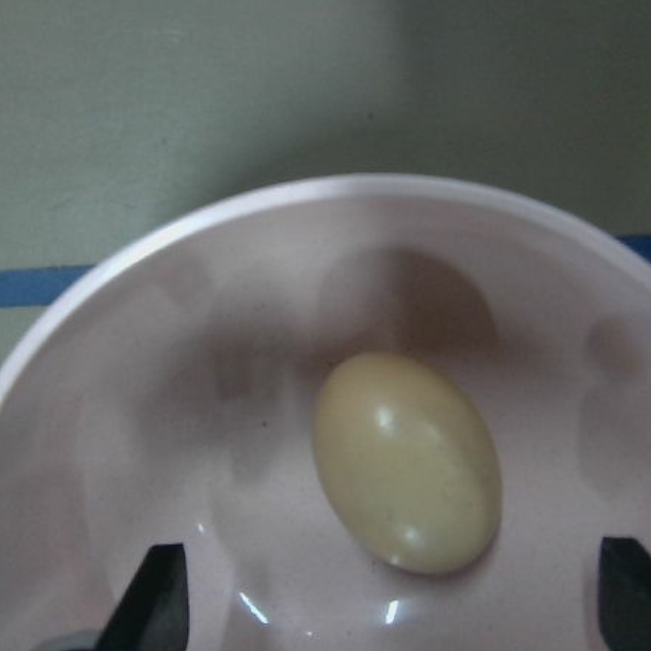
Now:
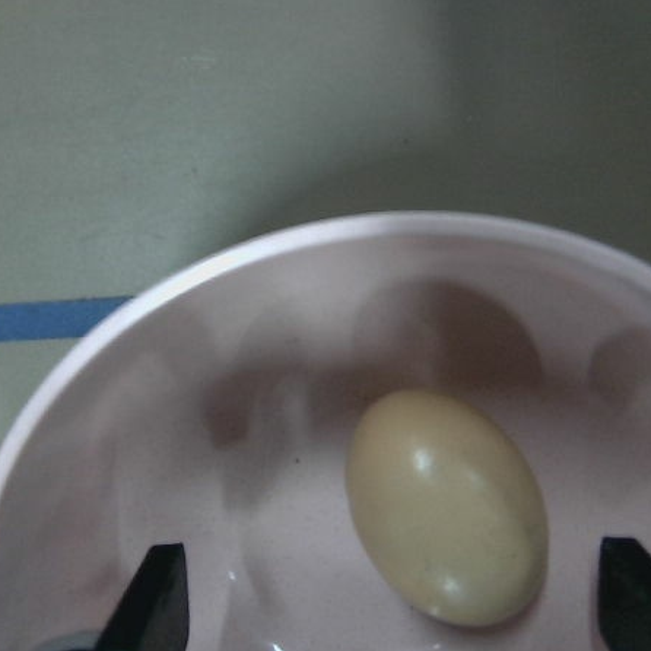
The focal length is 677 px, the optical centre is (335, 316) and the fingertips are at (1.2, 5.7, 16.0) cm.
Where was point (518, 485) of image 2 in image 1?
[474, 438]
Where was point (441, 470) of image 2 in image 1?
[402, 426]
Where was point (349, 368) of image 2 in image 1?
[316, 335]
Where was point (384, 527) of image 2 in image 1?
[349, 481]
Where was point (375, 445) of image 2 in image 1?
[340, 405]
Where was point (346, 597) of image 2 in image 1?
[312, 553]
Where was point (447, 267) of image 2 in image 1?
[410, 233]
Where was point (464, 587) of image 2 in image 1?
[424, 535]
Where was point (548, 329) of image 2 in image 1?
[503, 296]
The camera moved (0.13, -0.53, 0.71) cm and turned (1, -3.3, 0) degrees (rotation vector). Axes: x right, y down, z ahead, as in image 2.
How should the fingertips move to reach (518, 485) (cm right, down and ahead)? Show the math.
In image 1: (474, 438)
Lens distortion: small
Without the rotation = (474, 438) rotated by (-1, 3.3, 0) degrees = (516, 452)
Parallax in y = 452 - 485 = -33 px
Pixels from centre = 452 - 316 = 136 px
Depth = (focal length · move down - pixels from centre · move ahead) / parallax = (677 · (-0.53) - 136 · 0.71) / (-33) = (-358.81 - 96.56) / (-33) = -455.37 / (-33) = 13.8 cm
Right of the camera = (x - centre x) · depth / focal length = (518 - 335) · 13.8 / 677 = 3.7 cm
Down from the camera = (y - centre y) · depth / focal length = (485 - 316) · 13.8 / 677 = 3.4 cm
From the fingertips = (right, down, depth) - fingertips = (3.7, 3.4, 13.8) - (1.2, 5.7, 16.0) = (2.5, -2.3, -2.2) cm
If I closed now, would that point be between the fingertips? no
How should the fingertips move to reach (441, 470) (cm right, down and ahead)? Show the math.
In image 1: (402, 426)
Lens distortion: small
Without the rotation = (402, 426) rotated by (-1, 3.3, 0) degrees = (442, 439)
Parallax in y = 439 - 470 = -31 px
Pixels from centre = 439 - 316 = 123 px
Depth = (focal length · move down - pixels from centre · move ahead) / parallax = (677 · (-0.53) - 123 · 0.71) / (-31) = (-358.81 - 87.33) / (-31) = -446.14 / (-31) = 14.4 cm
Right of the camera = (x - centre x) · depth / focal length = (441 - 335) · 14.4 / 677 = 2.3 cm
Down from the camera = (y - centre y) · depth / focal length = (470 - 316) · 14.4 / 677 = 3.3 cm
From the fingertips = (right, down, depth) - fingertips = (2.3, 3.3, 14.4) - (1.2, 5.7, 16.0) = (1.1, -2.4, -1.6) cm
If I closed now, would that point be between the fingertips? no
